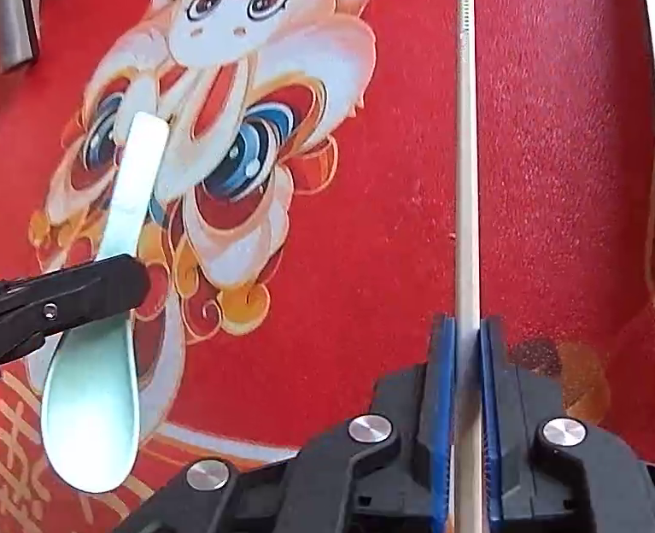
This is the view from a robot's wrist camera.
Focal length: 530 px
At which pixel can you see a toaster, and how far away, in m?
I can't find the toaster in this picture.

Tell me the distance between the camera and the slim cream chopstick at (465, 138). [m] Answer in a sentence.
The slim cream chopstick at (465, 138) is at a depth of 0.138 m.

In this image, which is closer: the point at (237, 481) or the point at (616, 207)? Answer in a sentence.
Looking at the point at (237, 481) and the point at (616, 207), the camera sits closer to the point at (237, 481).

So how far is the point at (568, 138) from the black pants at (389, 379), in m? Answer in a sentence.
I don't see the black pants anywhere in the frame.

